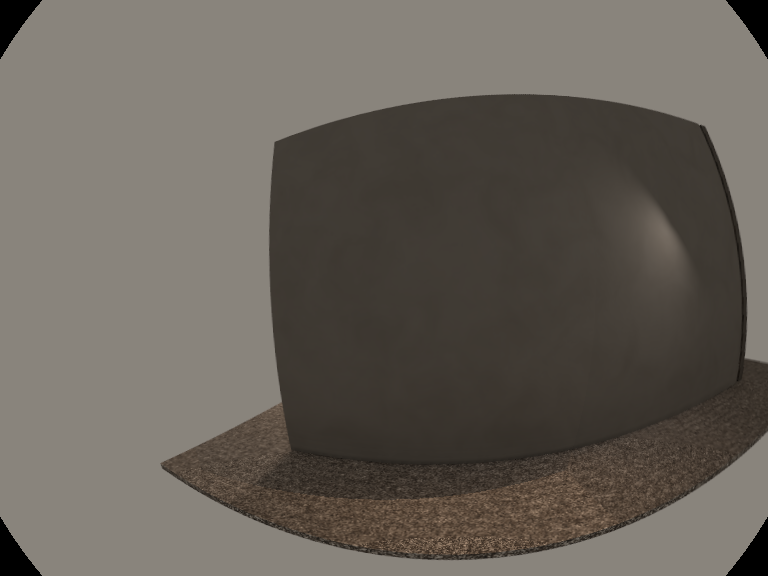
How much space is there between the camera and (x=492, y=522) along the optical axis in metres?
0.89

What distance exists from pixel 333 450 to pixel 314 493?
0.47 meters

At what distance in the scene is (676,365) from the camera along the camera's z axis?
109.5 cm

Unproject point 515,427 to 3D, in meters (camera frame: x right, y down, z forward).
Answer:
(0.846, 0.897, 1.430)

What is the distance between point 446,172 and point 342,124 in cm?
92.3

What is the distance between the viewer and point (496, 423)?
4.804ft

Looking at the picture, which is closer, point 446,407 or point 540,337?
point 540,337

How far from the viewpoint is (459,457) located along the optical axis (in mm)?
1507

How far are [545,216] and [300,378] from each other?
1.99 metres

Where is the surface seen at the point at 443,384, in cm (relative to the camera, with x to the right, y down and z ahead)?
(36.8, 59.6, 156.5)

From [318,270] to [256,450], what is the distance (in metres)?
1.56

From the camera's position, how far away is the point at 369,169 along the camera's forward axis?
1745mm

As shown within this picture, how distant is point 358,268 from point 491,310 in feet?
2.86

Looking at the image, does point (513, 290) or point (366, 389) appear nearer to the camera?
point (513, 290)

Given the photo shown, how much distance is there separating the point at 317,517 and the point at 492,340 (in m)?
1.44

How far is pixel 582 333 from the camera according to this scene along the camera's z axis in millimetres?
1354

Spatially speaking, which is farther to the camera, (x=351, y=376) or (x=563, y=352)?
(x=351, y=376)

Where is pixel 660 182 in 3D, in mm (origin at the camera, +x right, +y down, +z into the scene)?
(2141, -817, 1171)

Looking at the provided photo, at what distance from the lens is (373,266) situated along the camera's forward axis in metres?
1.71

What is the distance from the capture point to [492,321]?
1510mm

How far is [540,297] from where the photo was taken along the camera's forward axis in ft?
4.72
